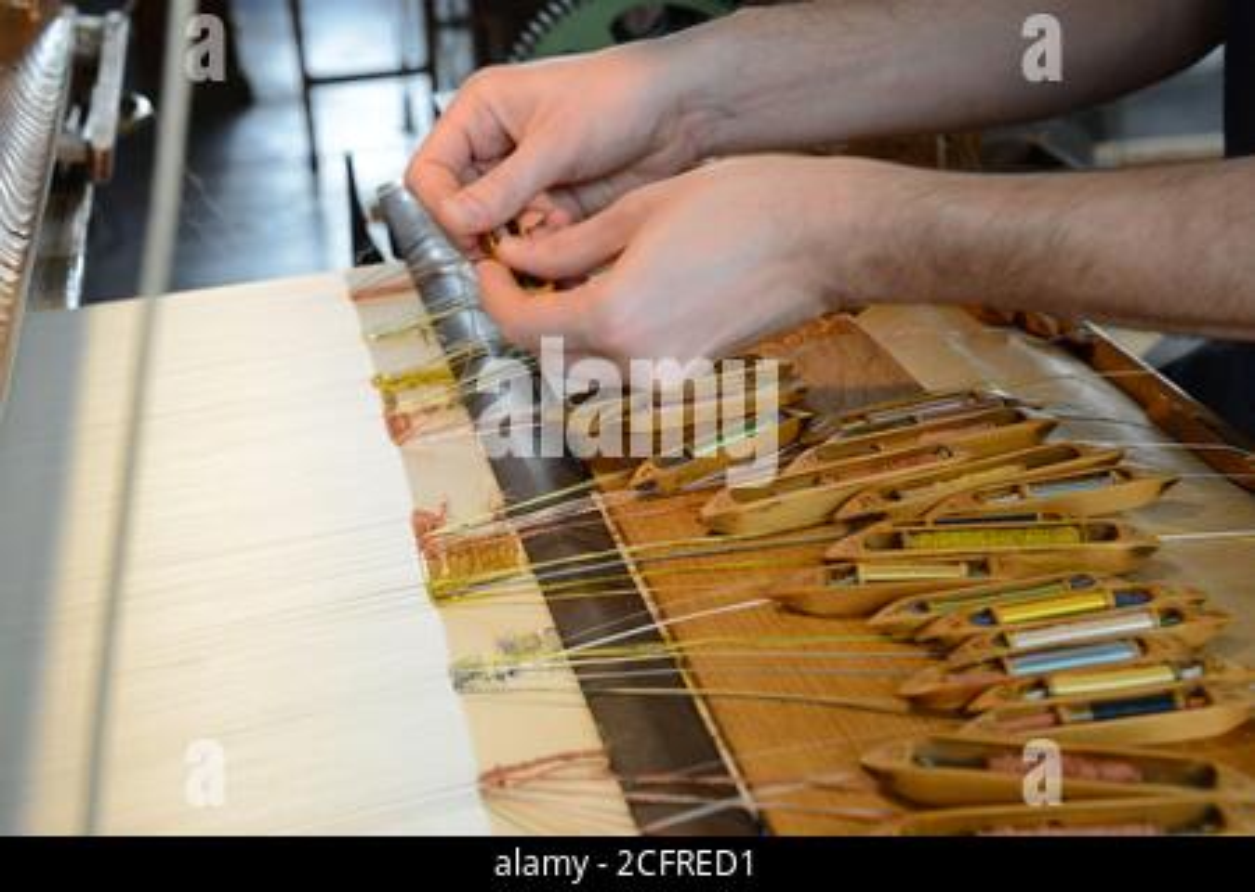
Given the surface at (706,528) and the surface at (720,62), return the one closer to the camera. Tell me briefly. -> The surface at (706,528) is in front.
How long would a straight line from the yellow thread at (991,539) to the surface at (706,528) be? Report lengths in millimetres. Roughly is fine. Tell me briefly. -> It's about 113 millimeters.
Need depth of the yellow thread at (991,539) from the camera. Report lengths in millimetres. Roughly is fine. Tell me briefly. -> Its depth is about 812 millimeters.
Not the pixel distance, the real one: how far is the surface at (720,62) from the surface at (1231,464)? Report lengths in millimetres. Roughly is fine. Tell me briefly. -> About 287 millimeters apart.
